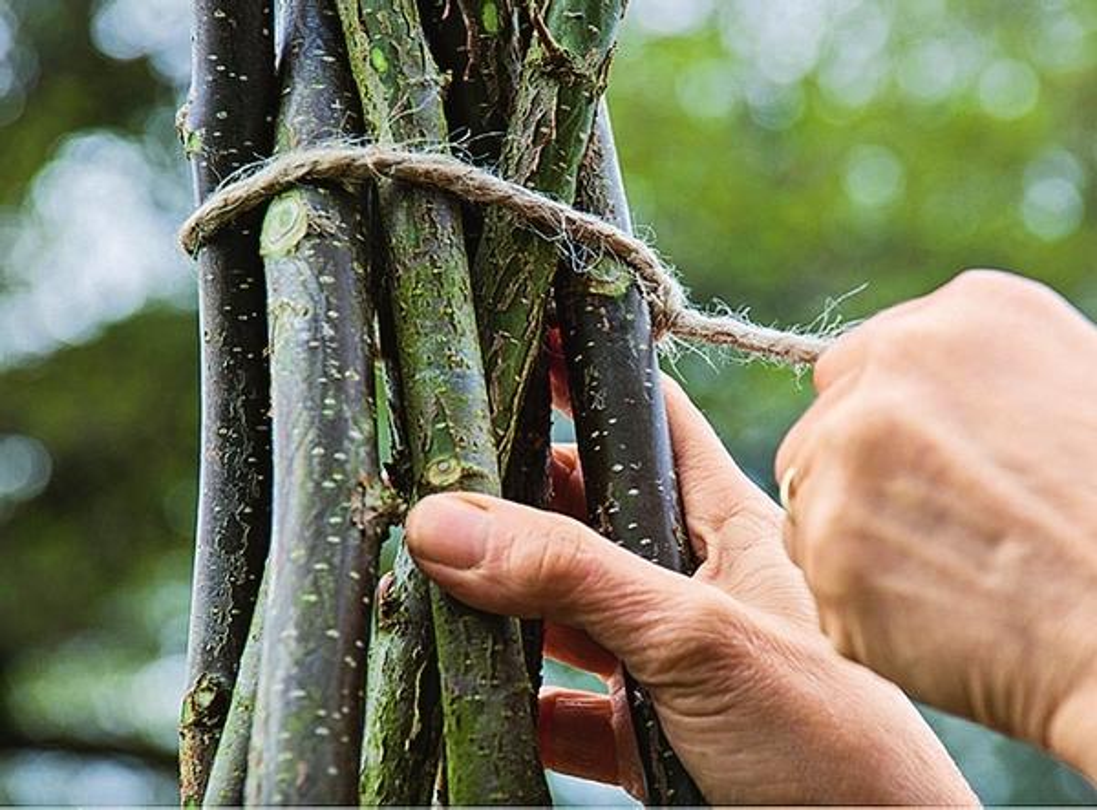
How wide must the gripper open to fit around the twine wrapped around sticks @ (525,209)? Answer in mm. 5 mm
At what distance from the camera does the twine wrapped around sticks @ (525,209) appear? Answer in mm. 484 mm
